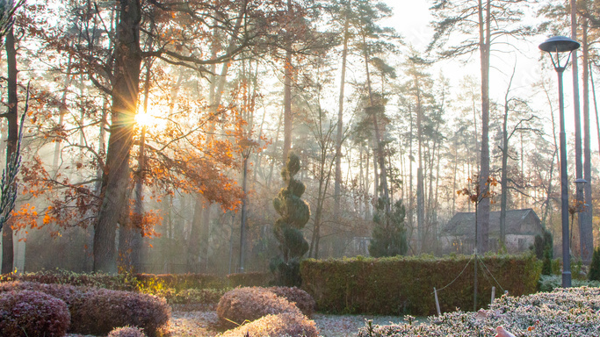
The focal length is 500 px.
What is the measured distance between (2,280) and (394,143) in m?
29.2

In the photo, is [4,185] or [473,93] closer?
[4,185]

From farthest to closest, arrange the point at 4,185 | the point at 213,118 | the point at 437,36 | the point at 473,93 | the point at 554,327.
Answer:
the point at 473,93 → the point at 437,36 → the point at 213,118 → the point at 554,327 → the point at 4,185

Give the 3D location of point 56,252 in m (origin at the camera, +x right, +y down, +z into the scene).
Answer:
(-10.71, 3.70, 22.34)

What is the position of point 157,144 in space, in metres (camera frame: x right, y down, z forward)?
(-3.67, -0.62, 13.04)

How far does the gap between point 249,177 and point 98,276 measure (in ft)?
51.5

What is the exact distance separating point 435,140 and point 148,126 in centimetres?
2382

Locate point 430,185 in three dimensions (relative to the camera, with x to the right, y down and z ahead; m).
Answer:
(9.26, 1.21, 34.82)

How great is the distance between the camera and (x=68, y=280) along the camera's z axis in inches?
419

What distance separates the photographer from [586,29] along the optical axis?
75.2 ft

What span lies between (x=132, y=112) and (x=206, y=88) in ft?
49.2

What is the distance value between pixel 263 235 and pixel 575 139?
1472 cm

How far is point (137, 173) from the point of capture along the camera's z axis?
43.0 feet

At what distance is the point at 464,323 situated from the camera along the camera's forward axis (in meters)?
3.93

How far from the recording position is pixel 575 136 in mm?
19856

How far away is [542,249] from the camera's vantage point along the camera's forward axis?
17.7 m

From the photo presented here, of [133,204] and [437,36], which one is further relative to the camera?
[437,36]

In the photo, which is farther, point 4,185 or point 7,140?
point 7,140

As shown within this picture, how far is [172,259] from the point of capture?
26940 millimetres

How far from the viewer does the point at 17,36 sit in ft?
41.6

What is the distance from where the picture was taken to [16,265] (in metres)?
27.9

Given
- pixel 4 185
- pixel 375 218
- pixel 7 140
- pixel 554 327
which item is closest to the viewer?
pixel 4 185

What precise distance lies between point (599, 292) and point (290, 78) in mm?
9226
